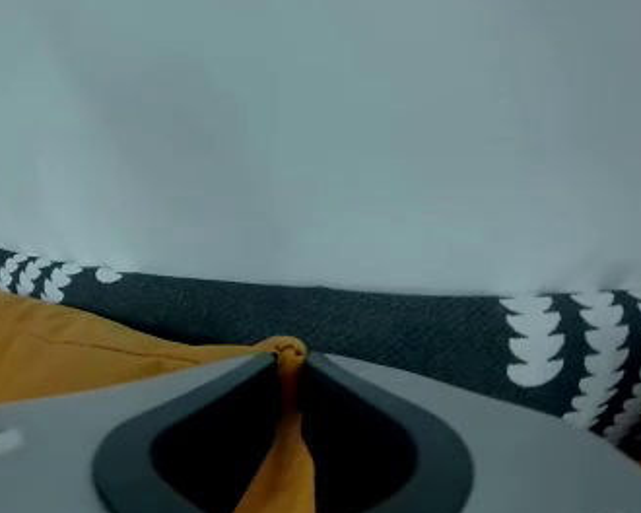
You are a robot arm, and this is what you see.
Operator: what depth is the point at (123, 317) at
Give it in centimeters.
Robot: 25.7 cm.
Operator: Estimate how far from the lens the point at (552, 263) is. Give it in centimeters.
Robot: 20.7 cm.
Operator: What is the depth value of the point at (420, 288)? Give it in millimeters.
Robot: 238 mm.
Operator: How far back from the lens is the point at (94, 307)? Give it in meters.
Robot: 0.263 m.
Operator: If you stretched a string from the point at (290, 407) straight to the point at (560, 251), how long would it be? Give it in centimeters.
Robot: 22.8 cm.
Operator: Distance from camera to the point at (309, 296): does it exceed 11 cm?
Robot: Yes.
